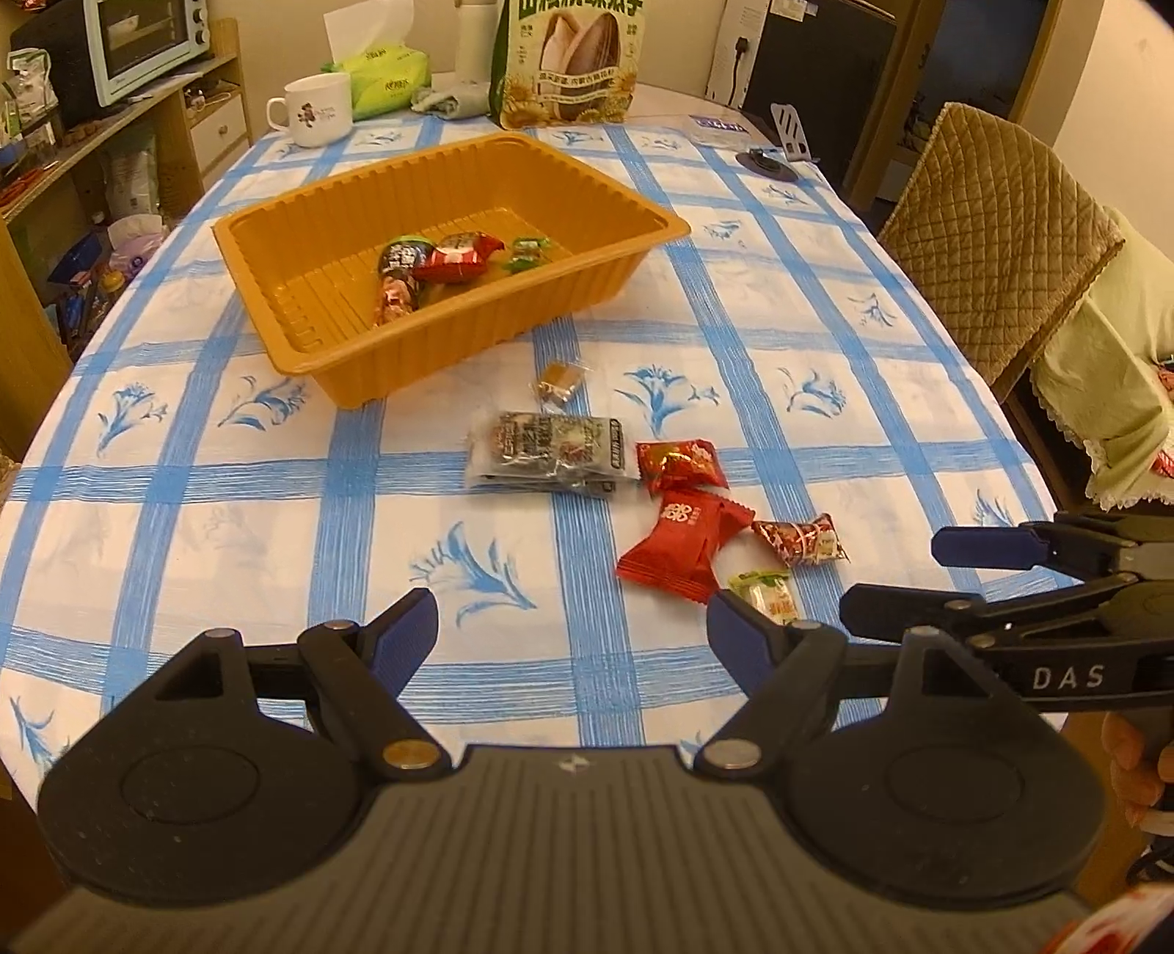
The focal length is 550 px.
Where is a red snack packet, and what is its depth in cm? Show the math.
Pixel: (670, 465)
Edge pixels: (680, 441), (684, 486)
Span in the image = sqrt((684 - 680)**2 + (486 - 441)**2) = 45 px
Physical span ~ 2.3 cm
Distance from the camera = focal length * physical span / span in the image = 550 * 2.3 / 45 = 28.1 cm
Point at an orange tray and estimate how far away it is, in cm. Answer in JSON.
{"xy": [299, 253], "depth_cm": 35.4}
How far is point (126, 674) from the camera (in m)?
0.184
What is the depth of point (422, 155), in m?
0.376
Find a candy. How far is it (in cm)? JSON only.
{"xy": [764, 588], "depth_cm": 24.4}
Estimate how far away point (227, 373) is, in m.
0.302
